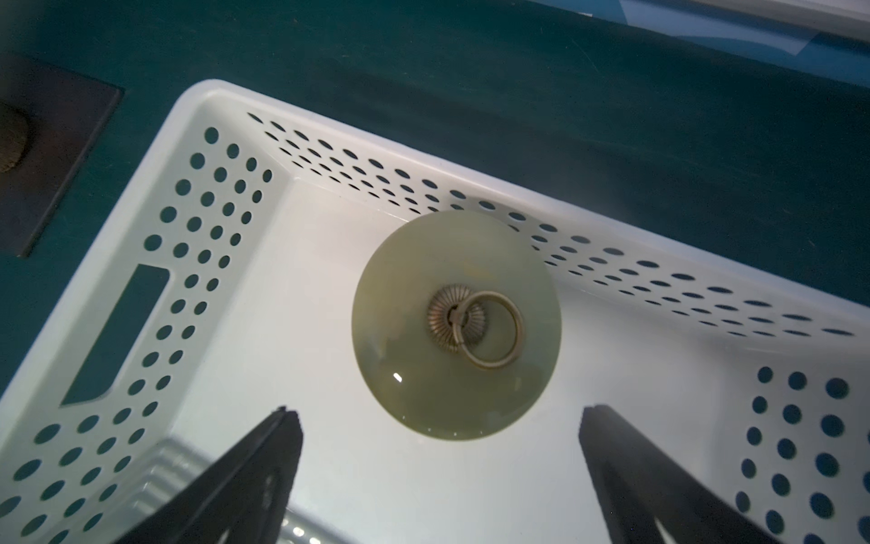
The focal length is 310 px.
Tell me the sideways offset of the white perforated basket at (723, 356) relative to the end effector. No need to be exact. Answer: 7 inches to the right
How far ahead of the fingertips is the white perforated basket at (723, 356), measured along the gripper's pointing direction? No need to be exact. Answer: About 3 inches
